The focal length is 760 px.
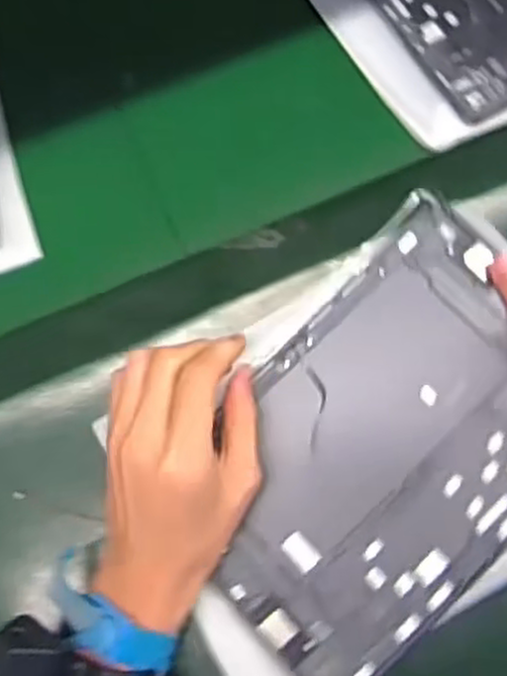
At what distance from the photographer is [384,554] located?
17.47 inches

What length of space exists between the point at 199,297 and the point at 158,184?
0.089m

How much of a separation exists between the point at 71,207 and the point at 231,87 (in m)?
0.144

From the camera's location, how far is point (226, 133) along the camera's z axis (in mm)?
526

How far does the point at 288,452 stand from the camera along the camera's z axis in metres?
0.461

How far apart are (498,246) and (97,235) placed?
0.259 meters

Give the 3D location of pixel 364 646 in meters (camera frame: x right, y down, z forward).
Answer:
(0.062, 0.171, 0.438)

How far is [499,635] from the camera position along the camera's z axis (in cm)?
47.9

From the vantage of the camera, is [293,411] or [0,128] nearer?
[293,411]

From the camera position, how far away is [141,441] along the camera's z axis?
1.269ft

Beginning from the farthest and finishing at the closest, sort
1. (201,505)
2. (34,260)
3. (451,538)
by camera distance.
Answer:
(34,260)
(451,538)
(201,505)

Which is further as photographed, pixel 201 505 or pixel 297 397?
pixel 297 397

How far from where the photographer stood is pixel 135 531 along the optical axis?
0.399 m

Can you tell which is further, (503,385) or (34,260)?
(34,260)

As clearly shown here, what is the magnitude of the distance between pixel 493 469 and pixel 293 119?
0.267 meters

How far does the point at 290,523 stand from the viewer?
45.5 centimetres

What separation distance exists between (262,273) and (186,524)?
17.5cm

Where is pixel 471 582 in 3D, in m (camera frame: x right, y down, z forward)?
(0.122, 0.136, 0.440)

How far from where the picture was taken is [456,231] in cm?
46.1

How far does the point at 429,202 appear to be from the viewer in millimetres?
462

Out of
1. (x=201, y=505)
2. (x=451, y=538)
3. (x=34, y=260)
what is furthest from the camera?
(x=34, y=260)

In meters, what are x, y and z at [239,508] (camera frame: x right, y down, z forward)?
(-0.008, 0.092, 0.418)

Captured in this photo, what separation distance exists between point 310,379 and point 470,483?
10.8 cm
